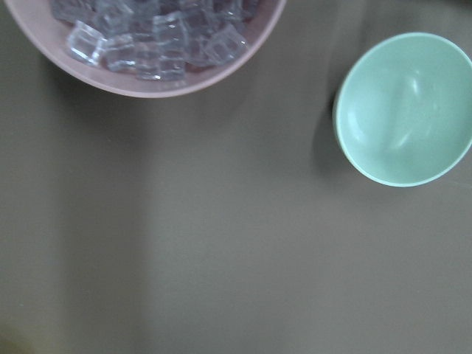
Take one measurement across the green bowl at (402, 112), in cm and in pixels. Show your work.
Real size ≈ 13.5 cm
Opposite edges: (402, 35), (402, 186)
Apparent size = 186 − 35 = 151 px
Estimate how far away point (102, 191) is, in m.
0.350
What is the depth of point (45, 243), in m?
0.355
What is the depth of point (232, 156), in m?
0.356
